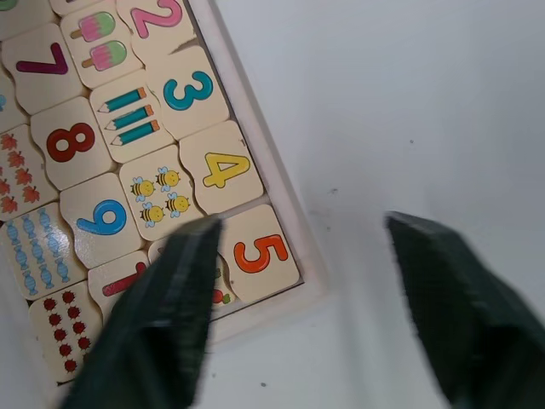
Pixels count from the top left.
Give the depth of pixel column 53, row 334 relative to the camera. No need to be exact. Spell it out.
six inches
what depth is pixel column 47, row 65 at
No need to be exact. Spell it out.
six inches
Compute the depth of pixel column 434, row 152 in camera coordinates. No need to be exact. Spell it out.
six inches
Need depth of pixel column 73, row 80 from the camera. No need to be exact. Spell it out.
six inches
How far apart, point to point, are pixel column 306, row 77 and pixel column 73, row 80? No need to be exact. Spell it out.
four inches
